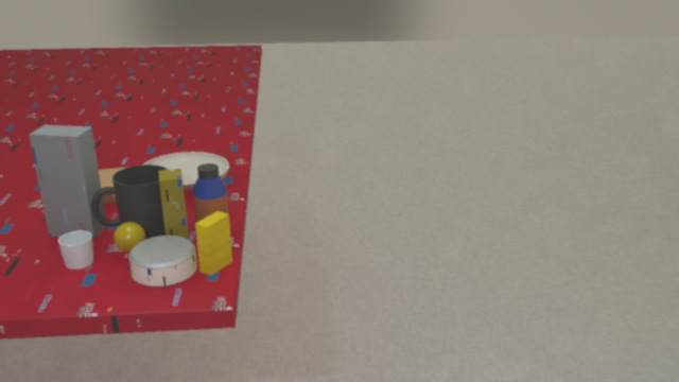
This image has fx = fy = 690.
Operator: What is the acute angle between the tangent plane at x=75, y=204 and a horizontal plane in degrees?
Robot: Around 90 degrees.
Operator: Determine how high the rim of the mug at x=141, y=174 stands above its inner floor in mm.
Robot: Around 82 millimetres.
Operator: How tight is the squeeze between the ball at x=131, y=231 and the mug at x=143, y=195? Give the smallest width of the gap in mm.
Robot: Around 6 millimetres.
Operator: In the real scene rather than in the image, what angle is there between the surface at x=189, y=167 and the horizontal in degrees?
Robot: Around 1 degree.
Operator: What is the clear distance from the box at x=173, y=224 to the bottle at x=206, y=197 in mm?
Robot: Around 18 millimetres.
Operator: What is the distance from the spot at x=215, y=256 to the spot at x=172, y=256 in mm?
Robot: Around 56 millimetres.
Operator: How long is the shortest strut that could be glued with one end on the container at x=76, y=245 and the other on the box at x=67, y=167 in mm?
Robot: Around 45 millimetres.
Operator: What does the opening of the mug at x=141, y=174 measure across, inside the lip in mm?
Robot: Around 75 millimetres.
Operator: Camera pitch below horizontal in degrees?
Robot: Around 24 degrees.
